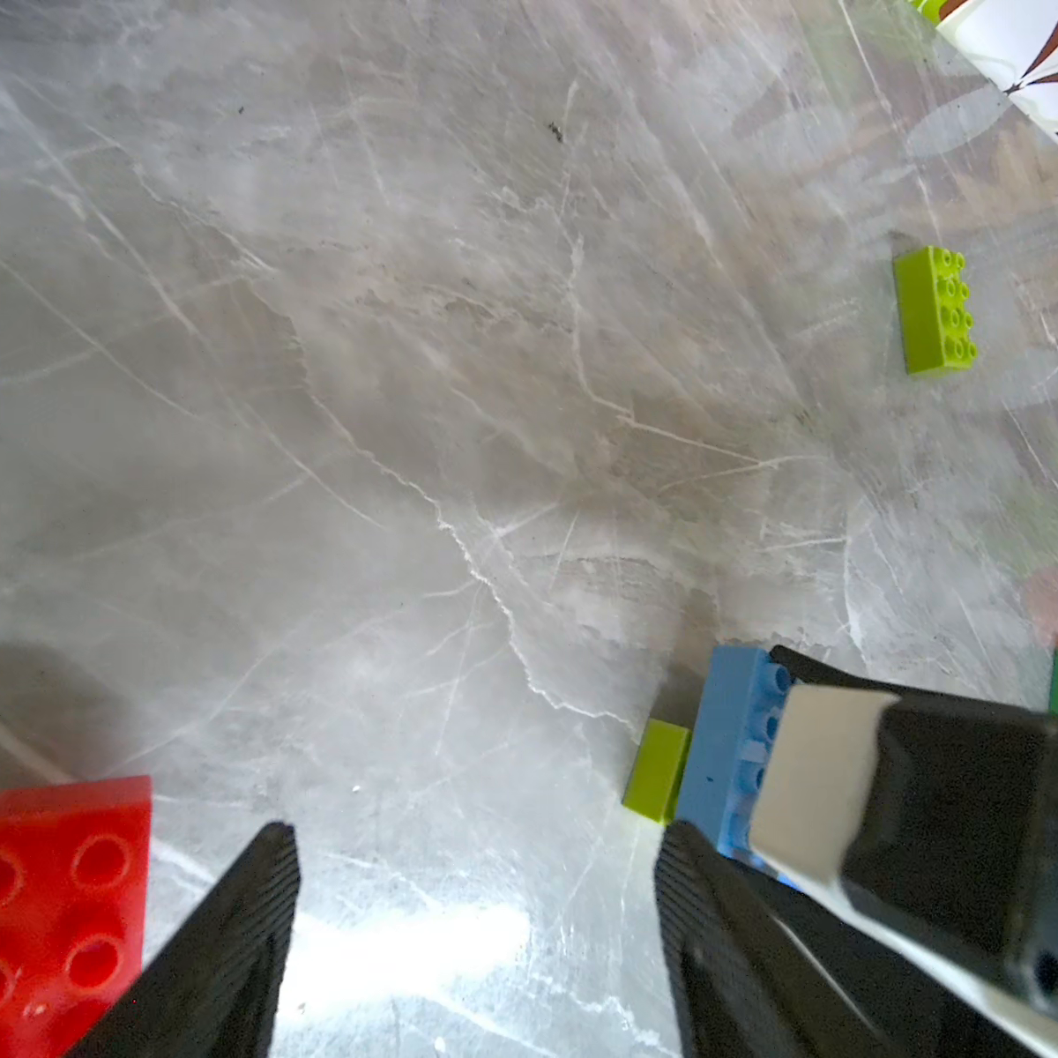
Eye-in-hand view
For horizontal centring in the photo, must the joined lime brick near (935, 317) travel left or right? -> left
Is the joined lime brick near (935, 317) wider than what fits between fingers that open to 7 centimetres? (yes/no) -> no
